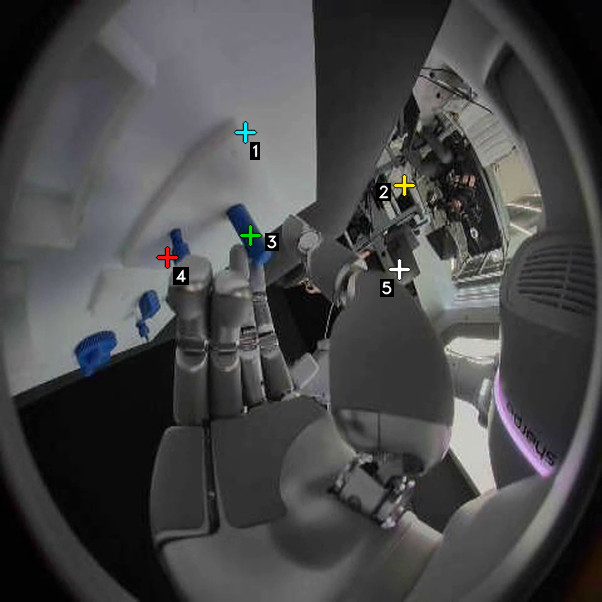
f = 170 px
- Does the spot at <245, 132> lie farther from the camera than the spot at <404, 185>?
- No
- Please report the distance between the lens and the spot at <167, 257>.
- 0.121 m
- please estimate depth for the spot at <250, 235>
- 0.121 m
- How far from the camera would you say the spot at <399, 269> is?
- 1.155 m
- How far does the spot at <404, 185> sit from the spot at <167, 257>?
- 1.645 m
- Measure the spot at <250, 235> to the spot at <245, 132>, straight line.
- 0.060 m
